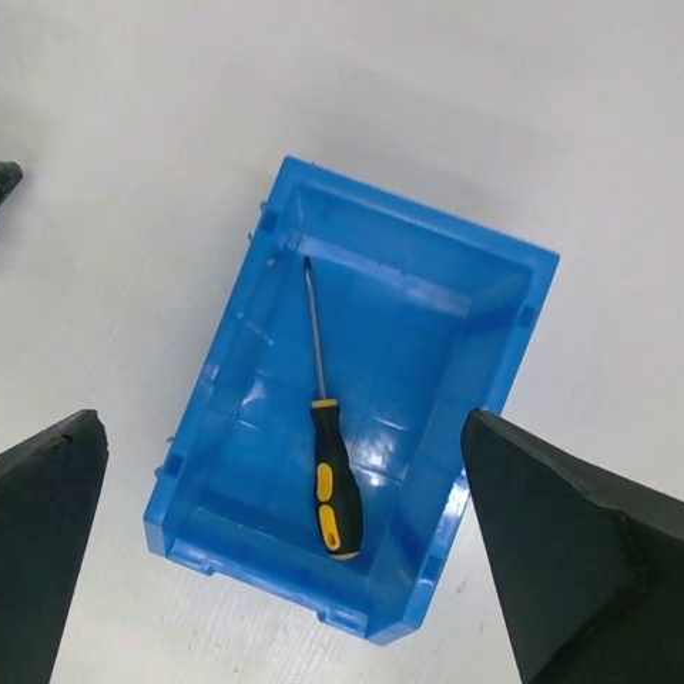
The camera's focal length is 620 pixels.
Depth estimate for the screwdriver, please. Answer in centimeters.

about 39.7 cm

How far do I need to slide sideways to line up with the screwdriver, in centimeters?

3.1 cm right

